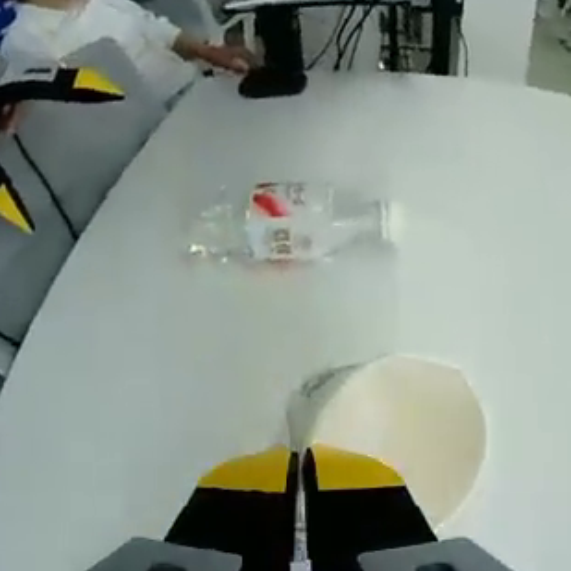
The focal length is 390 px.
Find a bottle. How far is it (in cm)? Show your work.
Position in the image: (285, 220)
Edge pixels: (294, 183), (294, 261)
Apparent size = 261 - 183 = 78 px
Real size ≈ 5.7 cm
Distance = focal length * real size / apparent size = 390 * 5.7 / 78 = 28.5 cm
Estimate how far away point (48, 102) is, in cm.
36.0
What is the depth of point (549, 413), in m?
0.205
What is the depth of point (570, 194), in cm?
33.8
